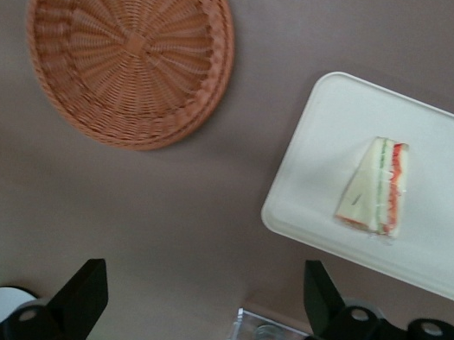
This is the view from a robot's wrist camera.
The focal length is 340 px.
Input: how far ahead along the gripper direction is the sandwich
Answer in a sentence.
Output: Ignoring sideways offset, the sandwich is ahead of the fingertips along the gripper's axis by 27 centimeters.
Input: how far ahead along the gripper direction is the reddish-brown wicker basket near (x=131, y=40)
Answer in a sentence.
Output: Ignoring sideways offset, the reddish-brown wicker basket is ahead of the fingertips along the gripper's axis by 36 centimeters.
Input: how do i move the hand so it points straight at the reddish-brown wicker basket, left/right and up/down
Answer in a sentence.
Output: To center the reddish-brown wicker basket on the tool axis, the gripper moves 13 centimeters to the left and 17 centimeters up.
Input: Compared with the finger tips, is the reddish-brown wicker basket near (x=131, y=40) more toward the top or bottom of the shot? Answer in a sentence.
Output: The reddish-brown wicker basket near (x=131, y=40) is nearer the top of the shot than the finger tips.
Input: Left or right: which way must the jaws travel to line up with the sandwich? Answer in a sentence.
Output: The sandwich is positioned to the gripper's right.
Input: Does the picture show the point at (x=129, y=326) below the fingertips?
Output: Yes.
